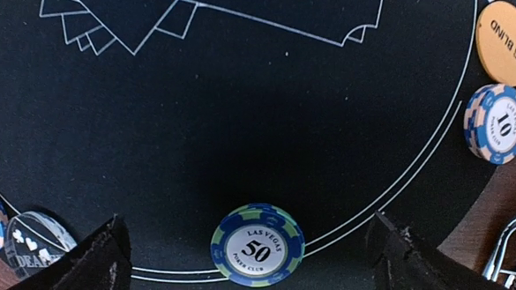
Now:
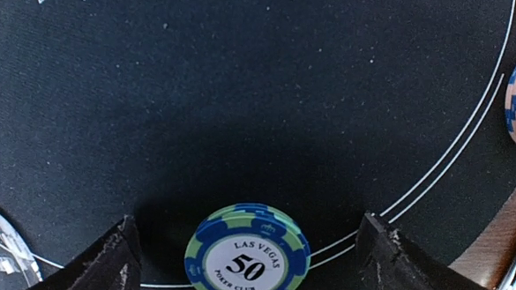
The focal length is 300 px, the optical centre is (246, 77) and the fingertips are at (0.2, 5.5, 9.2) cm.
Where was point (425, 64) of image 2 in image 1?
[390, 98]
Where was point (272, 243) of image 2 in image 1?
[275, 231]
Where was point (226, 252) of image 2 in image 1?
[242, 239]
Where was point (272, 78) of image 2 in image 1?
[273, 113]
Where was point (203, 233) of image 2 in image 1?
[225, 224]
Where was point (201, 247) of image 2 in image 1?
[223, 235]
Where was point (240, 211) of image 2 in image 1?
[252, 208]
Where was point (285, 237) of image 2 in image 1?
[284, 227]
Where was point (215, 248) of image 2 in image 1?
[234, 235]
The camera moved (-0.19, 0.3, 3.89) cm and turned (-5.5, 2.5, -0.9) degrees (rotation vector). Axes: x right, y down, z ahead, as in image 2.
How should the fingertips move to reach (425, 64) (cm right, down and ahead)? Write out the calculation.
Match in image 1: (390, 98)
Lens distortion: too large to triangulate
Depth by eye ≈ 9.2 cm
Right of the camera ≈ 6.3 cm
Down from the camera ≈ -0.4 cm
Offset = (right, down, depth) − fingertips = (6.3, -0.4, 9.2) − (0.2, 5.5, 9.2) = (6.1, -5.9, 0.0) cm
Between the fingers? no
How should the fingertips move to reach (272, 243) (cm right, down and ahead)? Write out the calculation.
Match in image 1: (275, 231)
Lens distortion: large, but it mostly cancels out here
With the camera's turn undone = (275, 231) rotated by (5.5, -2.5, 0.9) degrees = (259, 196)
Shift in y = 196 − 243 = -47 px
Pixels from centre = 196 − 77 = 119 px
Depth = (focal length × move down − pixels from centre × move ahead) ÷ shift = (300 × 0.3 − 119 × 3.89) ÷ (-47) = (90 − 462.91) ÷ (-47) = -372.91 ÷ (-47) = 7.9 cm
Right of the camera ≈ 0.8 cm
Down from the camera ≈ 5.0 cm
Offset = (right, down, depth) − fingertips = (0.8, 5.0, 7.9) − (0.2, 5.5, 9.2) = (0.6, -0.5, -1.3) cm
Between the fingers? yes
